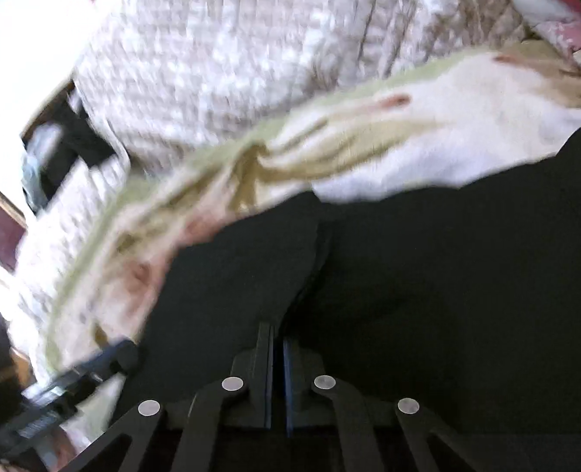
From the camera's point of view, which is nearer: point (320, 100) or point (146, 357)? point (146, 357)
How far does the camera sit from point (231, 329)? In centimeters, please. 14.2 centimeters
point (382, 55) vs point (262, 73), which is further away point (262, 73)
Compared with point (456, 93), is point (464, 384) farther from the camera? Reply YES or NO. NO
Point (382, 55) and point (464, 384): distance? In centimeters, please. 41.7 centimeters
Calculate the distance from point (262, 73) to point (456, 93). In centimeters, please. 29.8 centimeters
